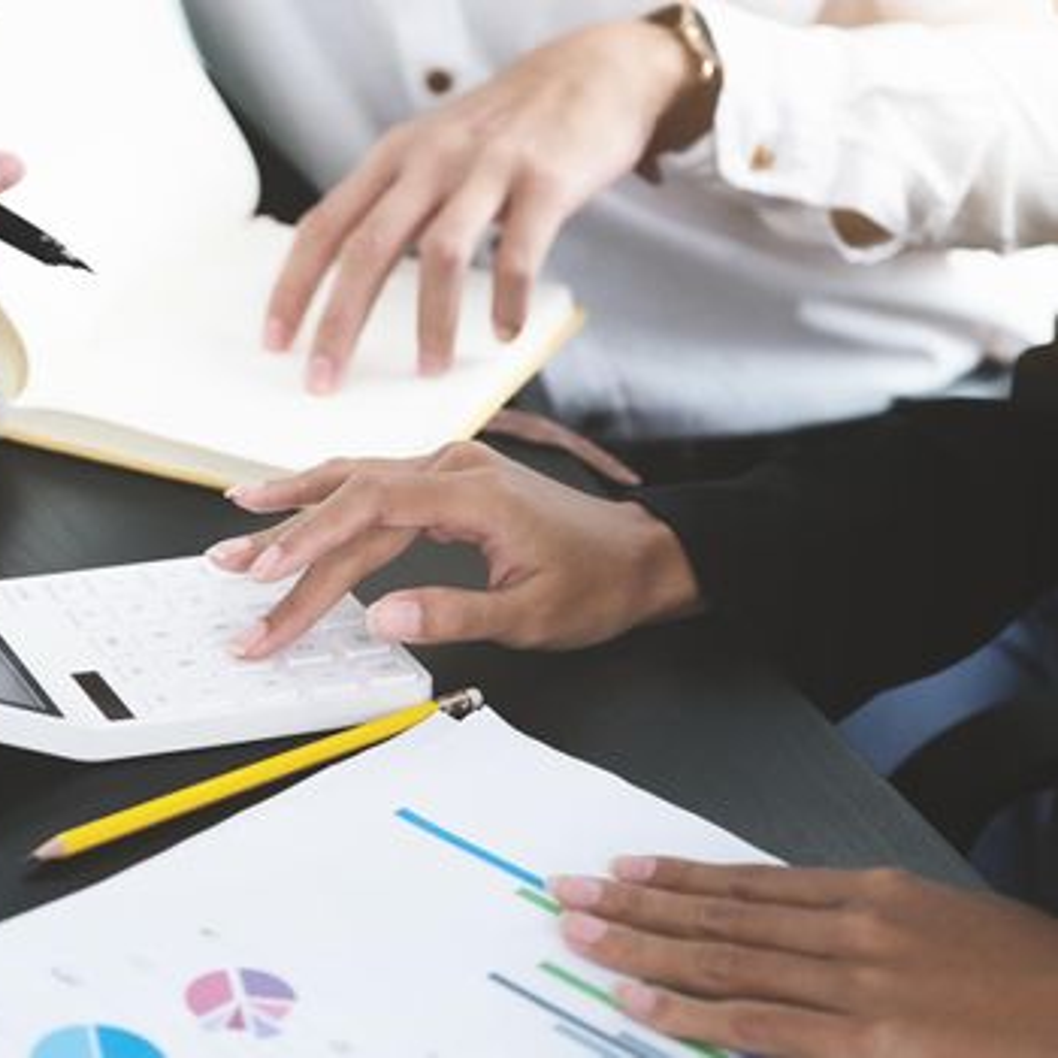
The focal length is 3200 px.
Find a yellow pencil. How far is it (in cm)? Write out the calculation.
Location: (249, 778)
Endpoints: (34, 856), (479, 693)
Apparent span = sqrt((479 - 34)^2 + (856 - 693)^2) = 474 px
Physical span ≈ 13.7 cm
Depth = focal length * physical span / apparent span = 3200 * 13.7 / 474 = 92.5 cm
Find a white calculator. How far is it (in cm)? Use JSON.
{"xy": [131, 660], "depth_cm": 99.0}
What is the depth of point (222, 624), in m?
1.018
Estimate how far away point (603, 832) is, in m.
0.933
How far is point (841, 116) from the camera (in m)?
1.342
